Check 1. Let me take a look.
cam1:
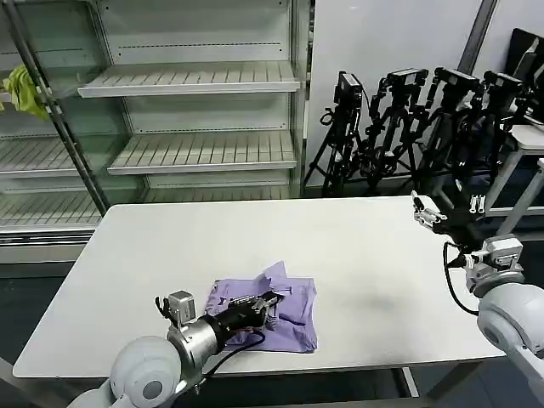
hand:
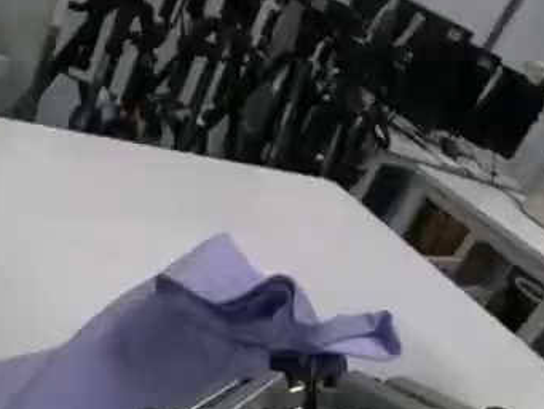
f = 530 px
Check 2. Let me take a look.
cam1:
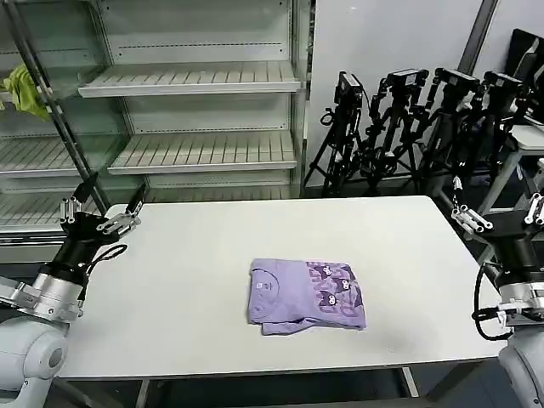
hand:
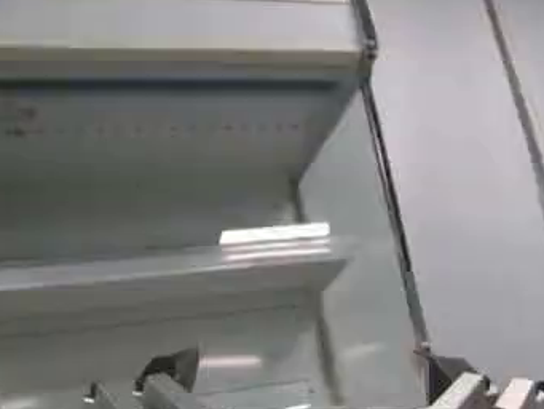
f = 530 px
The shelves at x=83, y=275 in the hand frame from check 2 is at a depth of 3 ft.
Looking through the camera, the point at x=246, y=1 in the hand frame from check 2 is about 4 ft away.
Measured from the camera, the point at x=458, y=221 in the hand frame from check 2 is 6 ft away.
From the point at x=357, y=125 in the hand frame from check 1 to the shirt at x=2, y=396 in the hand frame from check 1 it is 5 ft.
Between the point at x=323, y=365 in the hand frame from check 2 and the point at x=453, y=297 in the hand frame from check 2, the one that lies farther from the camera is the point at x=453, y=297 in the hand frame from check 2.
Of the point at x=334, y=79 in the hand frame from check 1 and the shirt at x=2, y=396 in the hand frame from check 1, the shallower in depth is the shirt at x=2, y=396 in the hand frame from check 1.
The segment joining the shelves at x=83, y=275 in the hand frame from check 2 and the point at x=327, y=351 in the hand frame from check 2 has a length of 2 ft.
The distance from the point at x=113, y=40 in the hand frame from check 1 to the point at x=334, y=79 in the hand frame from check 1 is 2 ft.
